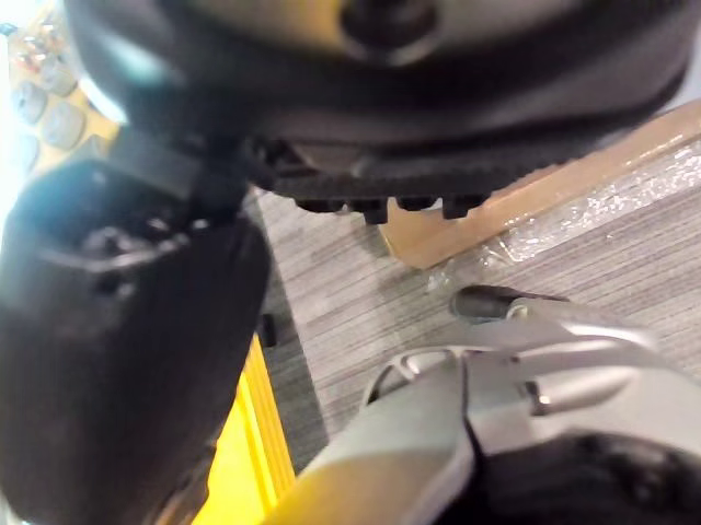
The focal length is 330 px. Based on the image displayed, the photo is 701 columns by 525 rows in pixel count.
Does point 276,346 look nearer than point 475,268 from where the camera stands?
No

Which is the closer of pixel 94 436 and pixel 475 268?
pixel 94 436

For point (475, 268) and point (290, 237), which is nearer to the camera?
point (475, 268)

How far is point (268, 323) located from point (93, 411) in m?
0.727

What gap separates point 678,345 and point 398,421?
2.083 feet

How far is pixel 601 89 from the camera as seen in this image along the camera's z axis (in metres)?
0.043

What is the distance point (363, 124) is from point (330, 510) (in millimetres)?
73

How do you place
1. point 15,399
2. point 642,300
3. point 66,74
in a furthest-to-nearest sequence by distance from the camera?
point 66,74 > point 642,300 > point 15,399

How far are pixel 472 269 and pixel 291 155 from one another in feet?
1.973

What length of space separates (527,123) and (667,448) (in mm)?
50

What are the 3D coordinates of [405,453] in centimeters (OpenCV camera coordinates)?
(1.0, 3.7, 6.8)

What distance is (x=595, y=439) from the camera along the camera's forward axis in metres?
0.049

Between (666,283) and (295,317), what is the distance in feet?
2.135

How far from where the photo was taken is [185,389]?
0.155ft

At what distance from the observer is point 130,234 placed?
40mm

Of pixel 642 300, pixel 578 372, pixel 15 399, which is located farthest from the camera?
pixel 642 300

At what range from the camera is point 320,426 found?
683mm

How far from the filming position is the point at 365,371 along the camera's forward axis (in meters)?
0.661

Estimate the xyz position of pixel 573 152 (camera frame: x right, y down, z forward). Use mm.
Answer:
(34, -18, 52)

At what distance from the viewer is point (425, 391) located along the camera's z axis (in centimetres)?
7.3

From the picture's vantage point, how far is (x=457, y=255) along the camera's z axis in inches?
24.24

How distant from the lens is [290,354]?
71.9 centimetres

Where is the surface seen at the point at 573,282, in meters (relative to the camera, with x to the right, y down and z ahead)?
(0.354, 0.021, 0.549)
